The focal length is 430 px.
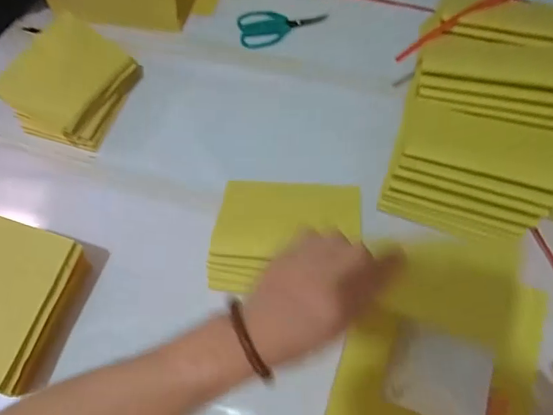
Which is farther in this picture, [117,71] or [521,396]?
[117,71]

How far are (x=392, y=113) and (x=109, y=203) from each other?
17.18 inches

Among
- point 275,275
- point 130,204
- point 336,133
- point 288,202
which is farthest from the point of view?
point 336,133

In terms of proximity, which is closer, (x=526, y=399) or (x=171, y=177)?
(x=526, y=399)

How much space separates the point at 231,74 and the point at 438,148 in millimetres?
333

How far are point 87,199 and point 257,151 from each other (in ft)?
0.874

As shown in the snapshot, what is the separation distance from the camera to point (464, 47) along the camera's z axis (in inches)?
23.13

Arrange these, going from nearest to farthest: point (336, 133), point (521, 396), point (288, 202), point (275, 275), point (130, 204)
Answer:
point (275, 275) < point (521, 396) < point (288, 202) < point (130, 204) < point (336, 133)

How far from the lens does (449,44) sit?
595mm

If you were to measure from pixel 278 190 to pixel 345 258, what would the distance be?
253mm

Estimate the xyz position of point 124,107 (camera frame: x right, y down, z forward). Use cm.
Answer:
(-22.9, -15.1, 62.9)

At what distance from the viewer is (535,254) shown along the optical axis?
535 mm

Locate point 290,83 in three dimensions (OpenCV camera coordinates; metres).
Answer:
(0.021, -0.200, 0.691)

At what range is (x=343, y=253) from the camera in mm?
291

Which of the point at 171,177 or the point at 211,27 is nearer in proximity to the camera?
the point at 171,177

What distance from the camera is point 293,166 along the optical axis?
0.680m

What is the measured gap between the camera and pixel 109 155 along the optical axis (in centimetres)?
61.2

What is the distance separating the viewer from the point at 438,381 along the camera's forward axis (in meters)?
0.398

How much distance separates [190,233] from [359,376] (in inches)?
13.69

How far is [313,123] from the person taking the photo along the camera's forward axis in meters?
0.686

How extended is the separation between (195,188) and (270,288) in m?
0.389

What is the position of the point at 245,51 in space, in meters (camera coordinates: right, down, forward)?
(-0.052, -0.252, 0.691)

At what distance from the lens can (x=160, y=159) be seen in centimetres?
63.9
